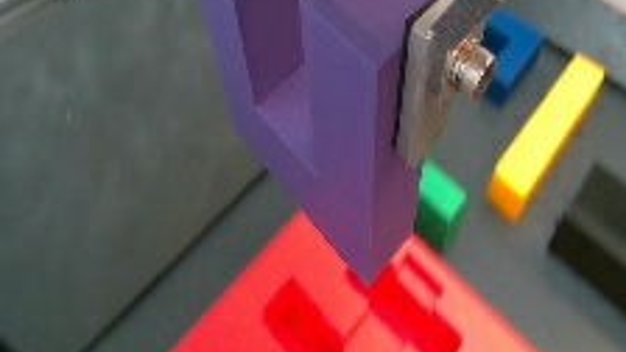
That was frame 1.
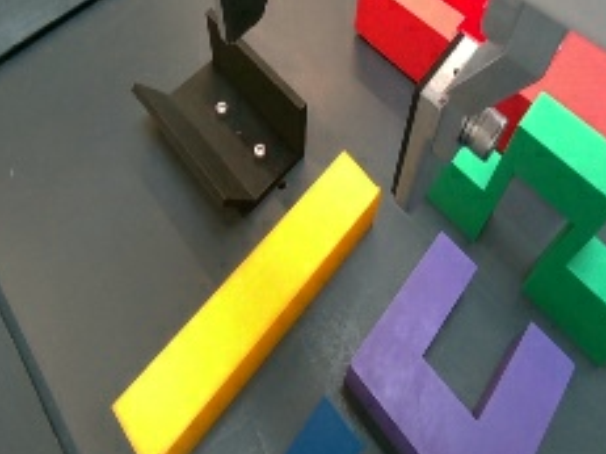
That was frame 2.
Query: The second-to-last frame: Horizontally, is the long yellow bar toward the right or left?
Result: Right
